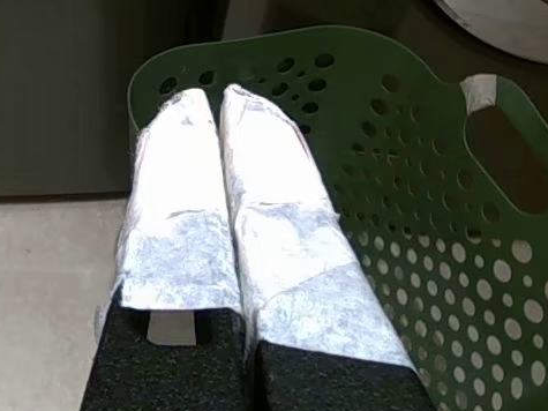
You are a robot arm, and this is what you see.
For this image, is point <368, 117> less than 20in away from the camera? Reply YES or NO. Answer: NO
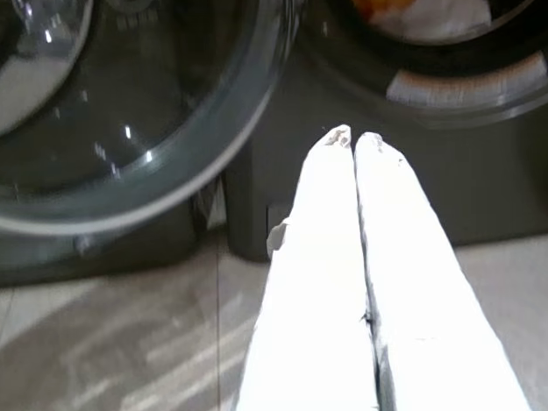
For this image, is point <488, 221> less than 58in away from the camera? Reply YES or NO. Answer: YES
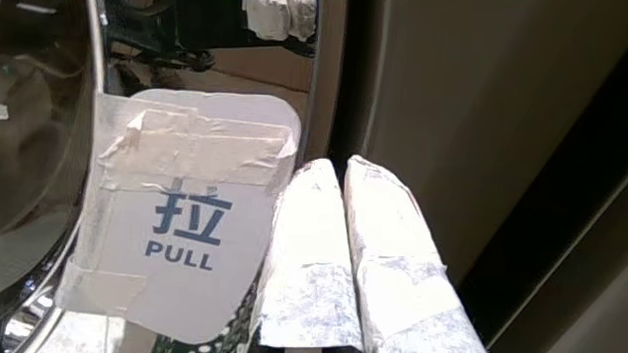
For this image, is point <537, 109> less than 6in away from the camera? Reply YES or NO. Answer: NO
